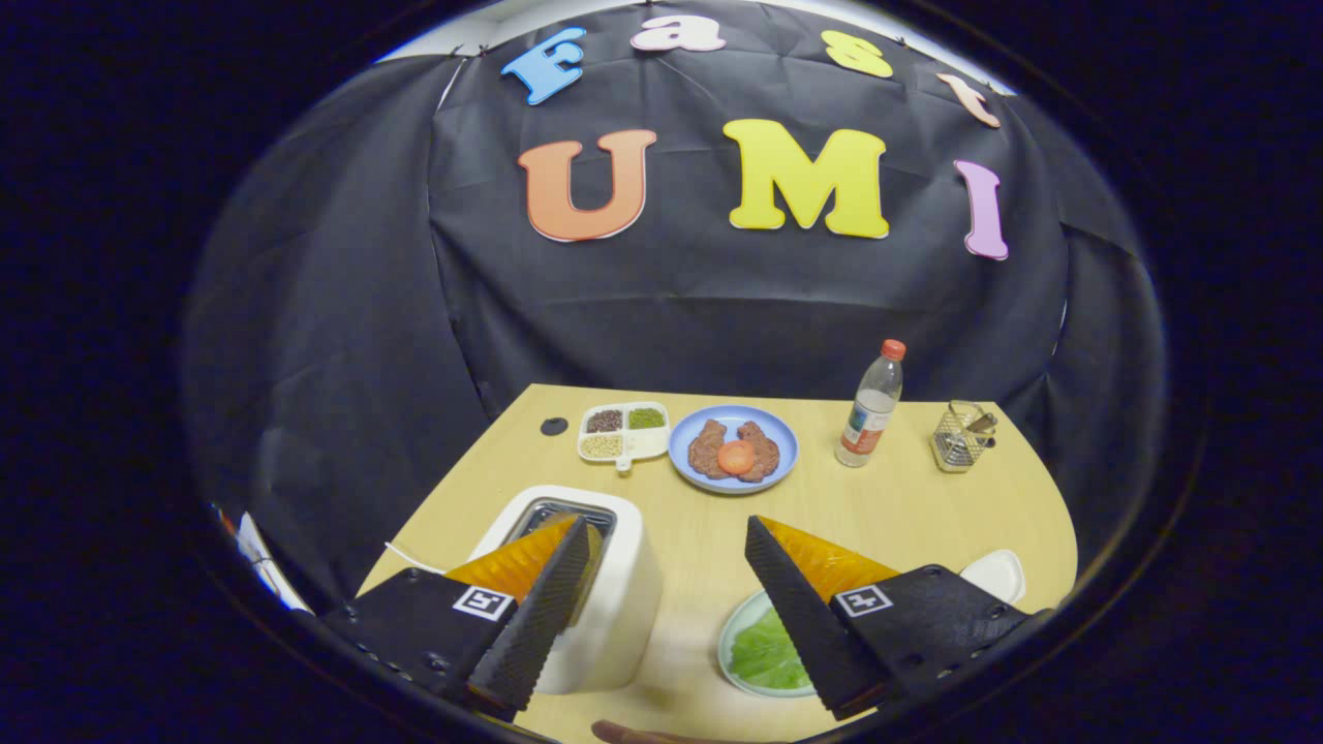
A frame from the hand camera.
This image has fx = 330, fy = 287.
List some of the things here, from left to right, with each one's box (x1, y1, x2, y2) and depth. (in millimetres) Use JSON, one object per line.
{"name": "orange letter U", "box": [518, 129, 656, 242], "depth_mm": 632}
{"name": "white divided tray", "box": [578, 401, 671, 472], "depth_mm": 538}
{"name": "blue plate", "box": [669, 405, 798, 495], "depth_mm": 566}
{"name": "brown meat patty", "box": [688, 420, 730, 479], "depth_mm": 511}
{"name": "tomato slice", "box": [717, 439, 755, 475], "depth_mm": 483}
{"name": "yellow letter M", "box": [724, 119, 889, 239], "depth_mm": 488}
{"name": "brown meat patty", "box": [737, 421, 779, 483], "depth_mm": 495}
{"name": "plastic bottle", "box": [835, 339, 905, 467], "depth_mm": 390}

